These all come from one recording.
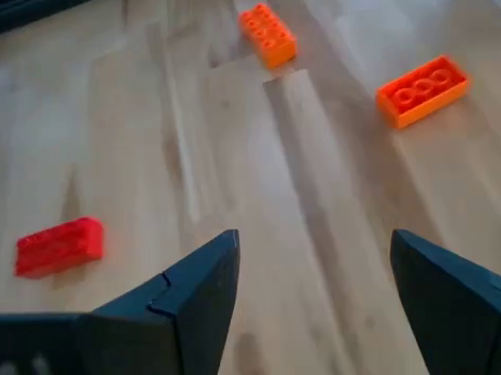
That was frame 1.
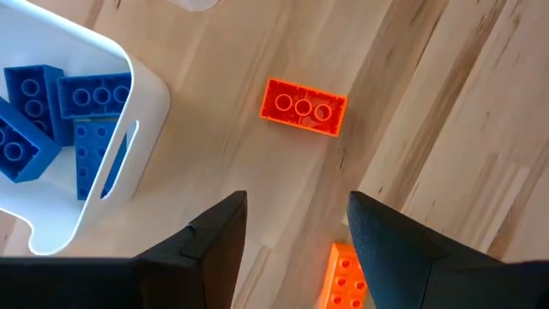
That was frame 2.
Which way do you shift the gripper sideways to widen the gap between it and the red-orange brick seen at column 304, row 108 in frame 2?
left

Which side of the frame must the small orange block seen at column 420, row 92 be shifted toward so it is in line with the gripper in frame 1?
left

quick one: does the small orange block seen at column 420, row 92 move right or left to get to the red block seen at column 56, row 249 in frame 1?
left

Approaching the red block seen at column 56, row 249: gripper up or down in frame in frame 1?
down

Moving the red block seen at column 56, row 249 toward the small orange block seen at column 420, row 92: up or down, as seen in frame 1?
up

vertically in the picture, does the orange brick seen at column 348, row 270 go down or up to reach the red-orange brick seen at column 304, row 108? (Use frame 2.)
up

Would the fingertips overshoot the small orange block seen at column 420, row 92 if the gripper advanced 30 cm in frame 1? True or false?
true

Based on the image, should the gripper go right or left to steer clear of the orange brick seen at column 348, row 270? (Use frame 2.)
left

